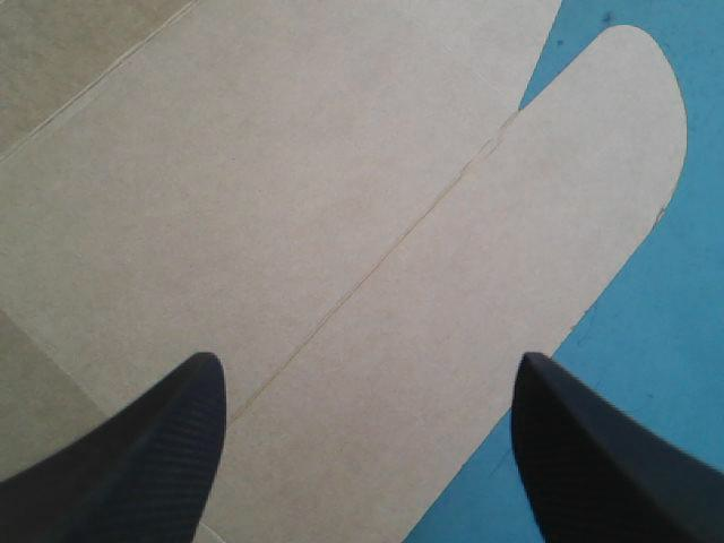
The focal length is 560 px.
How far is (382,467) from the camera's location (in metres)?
0.276

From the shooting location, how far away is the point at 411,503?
0.272 meters

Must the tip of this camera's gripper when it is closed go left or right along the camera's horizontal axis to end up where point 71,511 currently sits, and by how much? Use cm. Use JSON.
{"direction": "left", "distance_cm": 3.4}

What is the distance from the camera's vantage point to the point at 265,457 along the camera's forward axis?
0.898ft

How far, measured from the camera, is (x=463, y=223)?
0.312m

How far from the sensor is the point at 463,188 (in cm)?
31.7

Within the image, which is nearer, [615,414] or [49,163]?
[615,414]

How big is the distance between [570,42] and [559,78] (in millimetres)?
27

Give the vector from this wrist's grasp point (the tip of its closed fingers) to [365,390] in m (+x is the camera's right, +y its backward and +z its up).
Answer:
(0.001, -0.162, -0.042)

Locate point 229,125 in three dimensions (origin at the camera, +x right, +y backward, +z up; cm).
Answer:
(-7.5, -31.8, 6.8)

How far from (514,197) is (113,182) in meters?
0.221

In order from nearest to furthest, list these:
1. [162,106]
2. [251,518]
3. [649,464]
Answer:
[649,464] < [251,518] < [162,106]

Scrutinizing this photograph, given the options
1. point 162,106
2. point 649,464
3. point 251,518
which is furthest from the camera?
point 162,106

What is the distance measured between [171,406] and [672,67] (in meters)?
0.363

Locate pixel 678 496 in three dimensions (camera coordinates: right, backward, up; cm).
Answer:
(3.9, -7.0, -3.1)

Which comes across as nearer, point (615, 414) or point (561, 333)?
point (615, 414)

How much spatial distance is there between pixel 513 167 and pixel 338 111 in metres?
0.106

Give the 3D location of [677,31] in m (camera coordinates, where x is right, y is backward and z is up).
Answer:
(0.198, -0.353, 0.134)

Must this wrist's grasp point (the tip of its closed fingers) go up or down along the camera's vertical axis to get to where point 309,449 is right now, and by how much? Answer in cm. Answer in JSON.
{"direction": "down", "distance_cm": 6.8}

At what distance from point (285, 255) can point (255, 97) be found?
9.6 cm

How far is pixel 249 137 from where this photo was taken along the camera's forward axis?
1.038ft

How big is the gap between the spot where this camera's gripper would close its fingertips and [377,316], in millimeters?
173

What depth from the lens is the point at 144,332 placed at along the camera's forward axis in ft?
0.934

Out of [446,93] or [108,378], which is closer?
[108,378]

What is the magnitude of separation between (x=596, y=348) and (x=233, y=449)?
0.635ft

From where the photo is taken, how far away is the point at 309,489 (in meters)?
0.271

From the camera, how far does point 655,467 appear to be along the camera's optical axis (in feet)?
0.253
